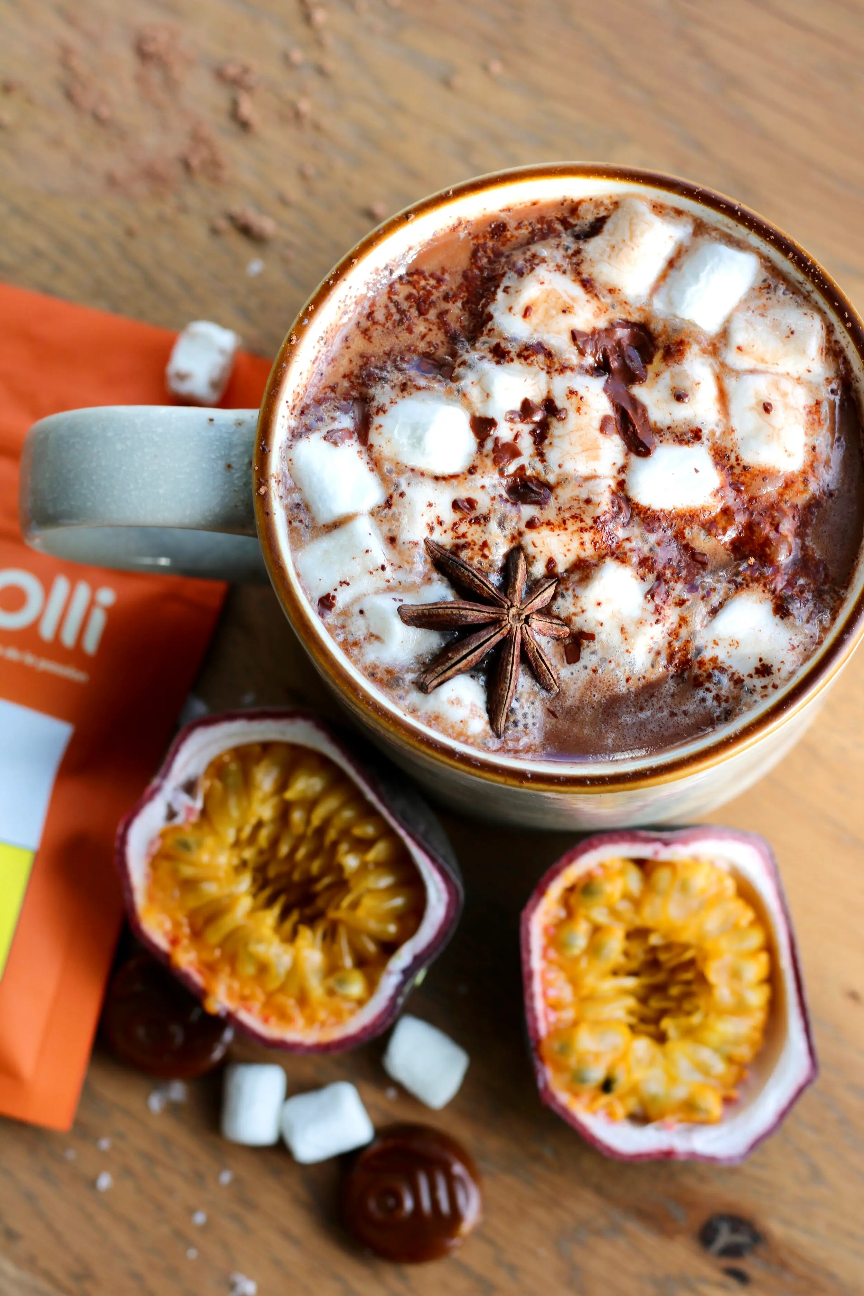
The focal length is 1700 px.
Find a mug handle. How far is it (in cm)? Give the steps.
Location: (145, 489)
Edges: (21, 473), (252, 504)
Size in the image = √((252 - 21)² + (504 - 473)²) = 233 px
True size ≈ 3.3 cm
Depth = focal length · true size / size in the image = 1700 · 3.3 / 233 = 24.1 cm
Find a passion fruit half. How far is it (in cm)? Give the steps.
Location: (288, 879)
Edges: (169, 752), (402, 1001)
Size in the image = √((402 - 169)² + (1001 - 752)²) = 341 px
True size ≈ 5.9 cm
Depth = focal length · true size / size in the image = 1700 · 5.9 / 341 = 29.4 cm
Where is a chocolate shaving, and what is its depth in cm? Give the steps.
Location: (622, 375)
Edges: (610, 324), (640, 458)
Size in the image = √((640 - 610)² + (458 - 324)²) = 137 px
True size ≈ 1.9 cm
Depth = focal length · true size / size in the image = 1700 · 1.9 / 137 = 23.6 cm
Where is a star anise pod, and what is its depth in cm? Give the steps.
Location: (495, 631)
Edges: (433, 541), (550, 691)
Size in the image = √((550 - 433)² + (691 - 541)²) = 190 px
True size ≈ 2.6 cm
Depth = focal length · true size / size in the image = 1700 · 2.6 / 190 = 23.3 cm
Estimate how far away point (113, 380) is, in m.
0.312
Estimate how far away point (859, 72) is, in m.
0.313
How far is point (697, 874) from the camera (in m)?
0.285
